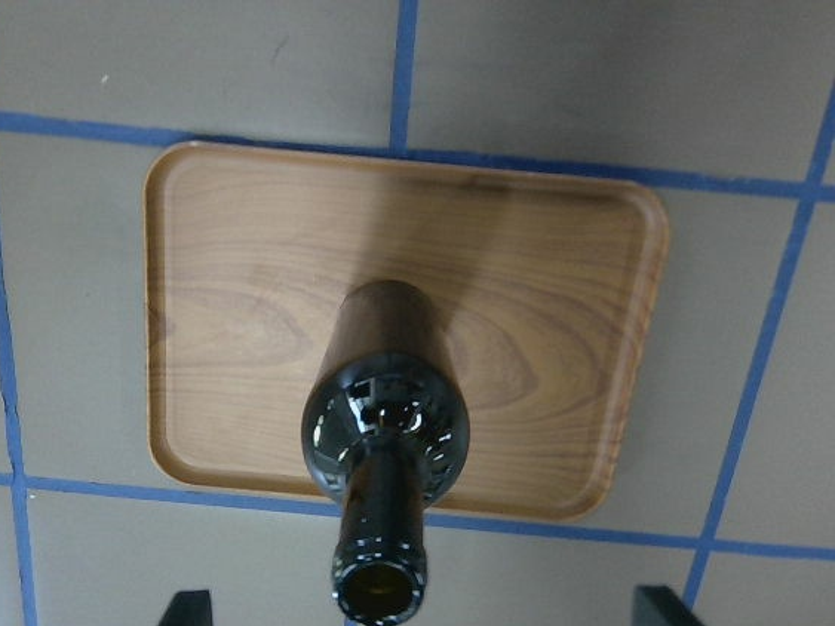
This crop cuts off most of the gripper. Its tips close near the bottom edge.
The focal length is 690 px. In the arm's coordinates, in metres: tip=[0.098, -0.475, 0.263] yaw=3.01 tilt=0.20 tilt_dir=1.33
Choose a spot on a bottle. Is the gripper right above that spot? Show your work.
Bottle: at (384, 423)
Spot straight below the gripper: (404, 422)
Offset right in the picture ≈ -0.007 m
Offset up in the picture ≈ 0.000 m
Picture right, in the arm's axes = (cos(yaw), sin(yaw)) = (cos(3.01), sin(3.01)) = (-0.991, 0.131)
Picture up, in the arm's axes = (-sin(yaw), cos(yaw)) = (-0.131, -0.991)
Move = offset right × picture right + offset up × picture up = -0.007 × (-0.991, 0.131) + 0.000 × (-0.131, -0.991) = (0.007, -0.001) m
New position = tip + move = (0.098, -0.475) + (0.007, -0.001) = (0.105, -0.476) m
Length of the move = √(0.007² + (-0.001)²) = 0.007 m
Lined up (within 0.02 m)? 0.007 < 0.02, so yes
